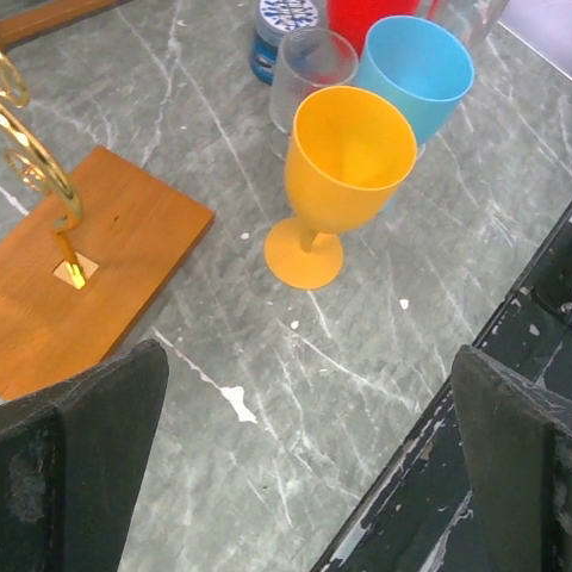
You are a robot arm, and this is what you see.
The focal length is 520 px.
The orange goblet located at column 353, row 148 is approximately 7 centimeters in width.
